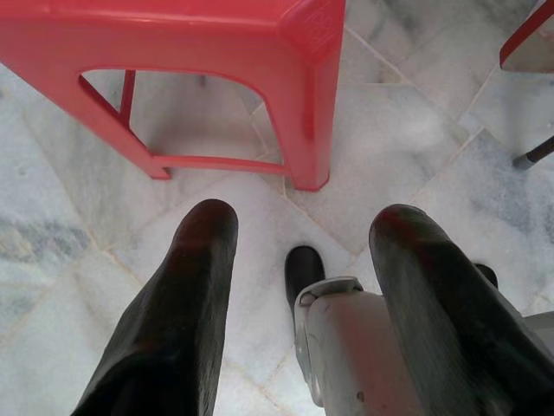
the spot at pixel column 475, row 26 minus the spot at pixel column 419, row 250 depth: 22.7 in
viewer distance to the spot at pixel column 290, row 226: 25.3 in
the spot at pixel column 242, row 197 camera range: 25.5 in
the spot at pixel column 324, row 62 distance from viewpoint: 9.5 in
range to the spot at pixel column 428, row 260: 2.9 in
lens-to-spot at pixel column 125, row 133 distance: 17.0 in
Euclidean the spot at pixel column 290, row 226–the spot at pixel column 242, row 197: 4.0 in
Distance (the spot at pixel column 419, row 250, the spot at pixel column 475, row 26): 29.8 in
